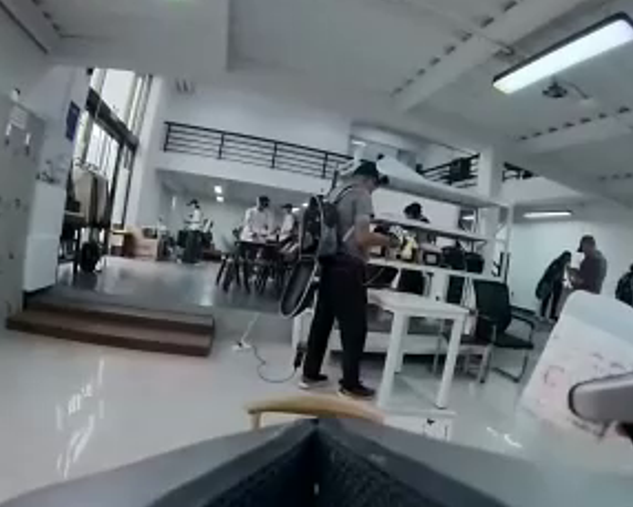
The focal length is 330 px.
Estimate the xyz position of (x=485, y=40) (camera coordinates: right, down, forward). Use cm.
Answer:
(133.1, -166.5, 220.8)

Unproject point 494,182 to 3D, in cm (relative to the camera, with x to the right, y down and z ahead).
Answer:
(232.4, -92.6, 403.1)

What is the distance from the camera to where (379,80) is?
131.35 inches

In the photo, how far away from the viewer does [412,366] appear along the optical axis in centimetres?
316.8

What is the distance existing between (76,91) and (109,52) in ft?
3.519

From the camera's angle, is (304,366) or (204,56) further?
(204,56)

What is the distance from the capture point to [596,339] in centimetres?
20.0

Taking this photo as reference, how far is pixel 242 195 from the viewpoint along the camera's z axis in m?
4.851

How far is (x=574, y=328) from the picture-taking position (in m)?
0.217

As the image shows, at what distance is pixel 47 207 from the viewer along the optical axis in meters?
2.685

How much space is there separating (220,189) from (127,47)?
2316mm

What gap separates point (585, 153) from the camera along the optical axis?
12.261 feet

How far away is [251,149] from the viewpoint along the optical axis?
182.26 inches

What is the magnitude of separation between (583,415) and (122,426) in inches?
78.42

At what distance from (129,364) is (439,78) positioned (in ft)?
11.880

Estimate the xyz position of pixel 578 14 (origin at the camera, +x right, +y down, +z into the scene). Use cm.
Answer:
(181.9, -165.2, 167.0)

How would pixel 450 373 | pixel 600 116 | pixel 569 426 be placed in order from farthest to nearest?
pixel 600 116
pixel 450 373
pixel 569 426

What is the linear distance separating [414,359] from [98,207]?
459.0 centimetres

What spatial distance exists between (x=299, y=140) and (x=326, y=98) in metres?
1.290

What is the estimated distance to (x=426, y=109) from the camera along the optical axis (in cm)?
372.2

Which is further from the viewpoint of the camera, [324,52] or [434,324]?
[434,324]

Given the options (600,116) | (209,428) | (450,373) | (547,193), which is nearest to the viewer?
(209,428)
